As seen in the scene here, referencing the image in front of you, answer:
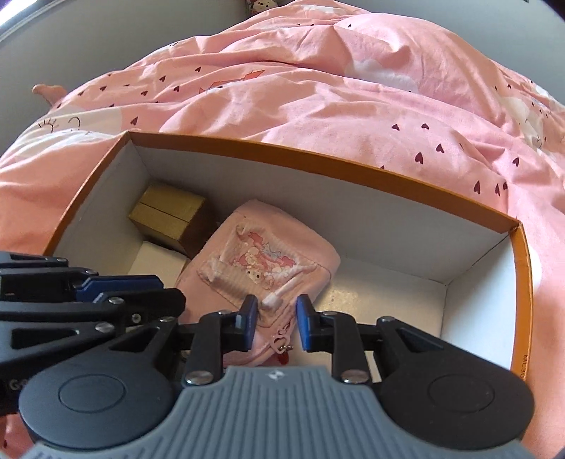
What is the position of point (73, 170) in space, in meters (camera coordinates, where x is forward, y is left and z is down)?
(0.230, 0.234, -0.077)

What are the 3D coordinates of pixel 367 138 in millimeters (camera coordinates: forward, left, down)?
(256, -96, -106)

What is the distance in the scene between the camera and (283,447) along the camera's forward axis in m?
0.036

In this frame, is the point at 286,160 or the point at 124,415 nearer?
the point at 124,415

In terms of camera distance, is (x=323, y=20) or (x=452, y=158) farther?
(x=323, y=20)

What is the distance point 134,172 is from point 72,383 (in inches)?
7.57

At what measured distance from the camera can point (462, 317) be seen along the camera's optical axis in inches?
6.67

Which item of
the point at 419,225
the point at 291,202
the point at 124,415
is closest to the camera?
the point at 124,415

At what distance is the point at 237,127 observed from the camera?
0.300 metres

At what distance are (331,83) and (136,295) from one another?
419 mm

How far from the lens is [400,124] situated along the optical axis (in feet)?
0.917

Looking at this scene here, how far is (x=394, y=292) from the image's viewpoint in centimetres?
21.8

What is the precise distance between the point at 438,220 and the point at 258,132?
0.742 ft

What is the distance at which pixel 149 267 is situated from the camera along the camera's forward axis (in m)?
0.210

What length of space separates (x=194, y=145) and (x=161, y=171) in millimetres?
56

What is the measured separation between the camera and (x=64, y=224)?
139 mm

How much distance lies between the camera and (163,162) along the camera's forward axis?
19.5 centimetres

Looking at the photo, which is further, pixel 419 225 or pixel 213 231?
pixel 213 231

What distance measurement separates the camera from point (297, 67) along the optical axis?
0.418 meters

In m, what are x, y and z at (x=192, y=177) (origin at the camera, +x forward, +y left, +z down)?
(0.200, 0.068, -0.048)

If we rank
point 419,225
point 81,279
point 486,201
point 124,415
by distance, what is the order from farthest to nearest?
point 486,201
point 419,225
point 81,279
point 124,415

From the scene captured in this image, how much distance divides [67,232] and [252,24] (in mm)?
735

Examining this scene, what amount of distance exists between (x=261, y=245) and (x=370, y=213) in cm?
7.6
